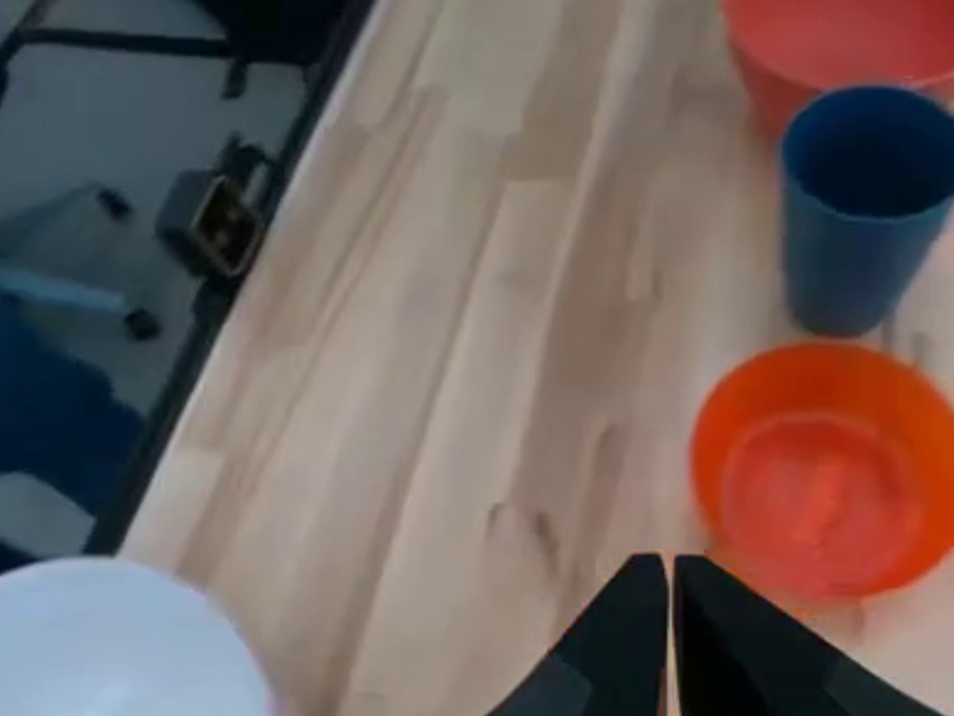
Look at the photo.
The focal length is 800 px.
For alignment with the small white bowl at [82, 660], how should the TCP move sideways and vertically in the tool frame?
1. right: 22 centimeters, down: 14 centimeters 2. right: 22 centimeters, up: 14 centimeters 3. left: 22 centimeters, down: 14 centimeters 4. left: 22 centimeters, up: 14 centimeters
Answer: 3
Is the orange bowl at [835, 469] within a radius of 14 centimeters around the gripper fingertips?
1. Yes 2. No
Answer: 2
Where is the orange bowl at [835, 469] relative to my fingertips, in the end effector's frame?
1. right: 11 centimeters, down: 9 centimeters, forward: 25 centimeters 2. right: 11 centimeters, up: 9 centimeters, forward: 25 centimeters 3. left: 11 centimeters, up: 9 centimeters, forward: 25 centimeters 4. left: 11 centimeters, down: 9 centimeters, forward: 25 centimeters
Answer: 1
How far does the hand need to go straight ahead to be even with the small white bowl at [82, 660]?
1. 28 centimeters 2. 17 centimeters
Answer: 2
